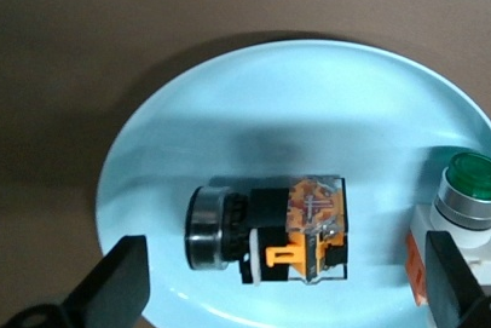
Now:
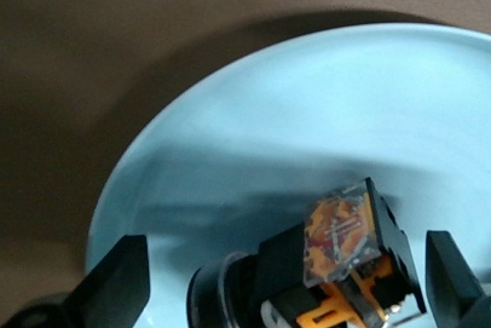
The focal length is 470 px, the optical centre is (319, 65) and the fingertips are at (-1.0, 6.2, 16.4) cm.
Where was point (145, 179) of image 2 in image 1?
[140, 143]
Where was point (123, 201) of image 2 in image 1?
[125, 159]
